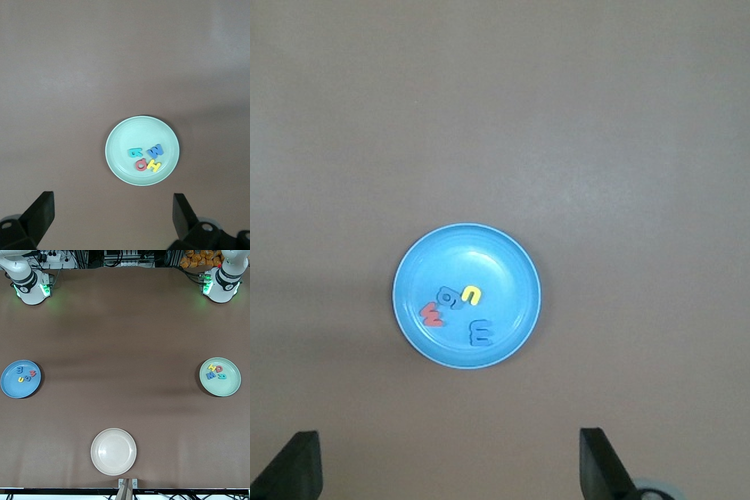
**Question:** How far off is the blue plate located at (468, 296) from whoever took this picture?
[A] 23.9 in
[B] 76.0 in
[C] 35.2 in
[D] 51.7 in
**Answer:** [A]

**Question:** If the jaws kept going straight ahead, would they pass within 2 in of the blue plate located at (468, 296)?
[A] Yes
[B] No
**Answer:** [A]

